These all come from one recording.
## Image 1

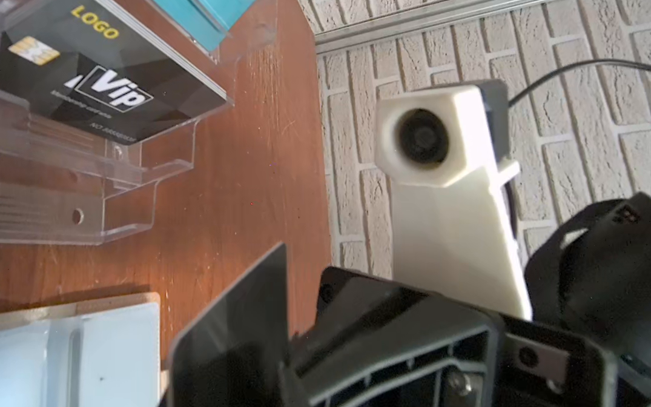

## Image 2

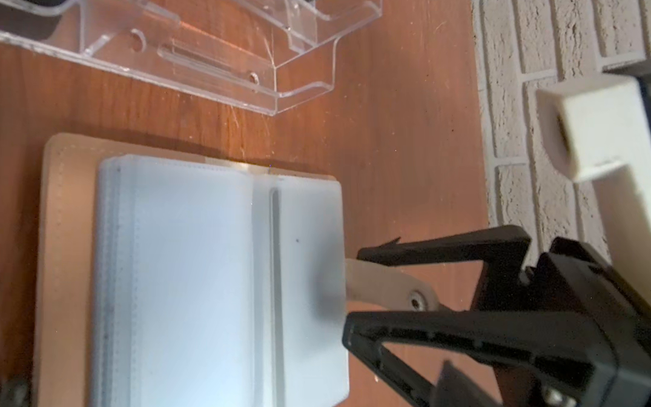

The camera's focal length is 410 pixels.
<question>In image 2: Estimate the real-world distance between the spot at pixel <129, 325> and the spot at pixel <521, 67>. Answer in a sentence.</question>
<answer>The estimated distance from the spot at pixel <521, 67> to the spot at pixel <129, 325> is 74.5 cm.</answer>
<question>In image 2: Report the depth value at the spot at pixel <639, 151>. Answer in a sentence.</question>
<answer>In camera coordinates, the spot at pixel <639, 151> has a depth of 15.5 cm.</answer>
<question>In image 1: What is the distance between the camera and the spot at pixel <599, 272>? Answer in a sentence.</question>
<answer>The z-distance from the camera to the spot at pixel <599, 272> is 20.7 cm.</answer>
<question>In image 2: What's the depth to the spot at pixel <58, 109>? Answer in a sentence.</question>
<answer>Relative to the camera, the spot at pixel <58, 109> sits at a depth of 9.7 cm.</answer>
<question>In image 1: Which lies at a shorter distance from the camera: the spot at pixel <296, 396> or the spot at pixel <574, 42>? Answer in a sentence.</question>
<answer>Of the spot at pixel <574, 42> and the spot at pixel <296, 396>, the one nearer the lens is the spot at pixel <296, 396>.</answer>
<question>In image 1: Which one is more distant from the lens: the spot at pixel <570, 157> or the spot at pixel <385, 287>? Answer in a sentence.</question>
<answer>Between the spot at pixel <385, 287> and the spot at pixel <570, 157>, the one that lies farther from the camera is the spot at pixel <570, 157>.</answer>
